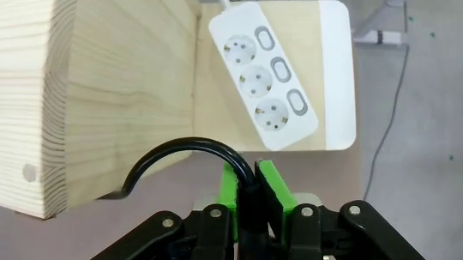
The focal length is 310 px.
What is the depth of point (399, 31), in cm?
131.2
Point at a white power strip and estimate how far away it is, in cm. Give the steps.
Position in the image: (262, 86)
Endpoints: (229, 7), (295, 141)
Span in the image = √((295 - 229)² + (141 - 7)²) = 149 px
Physical span ≈ 17.4 cm
Depth = focal length × physical span / span in the image = 310 × 17.4 / 149 = 36.2 cm
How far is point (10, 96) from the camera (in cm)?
10.4
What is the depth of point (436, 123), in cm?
125.9
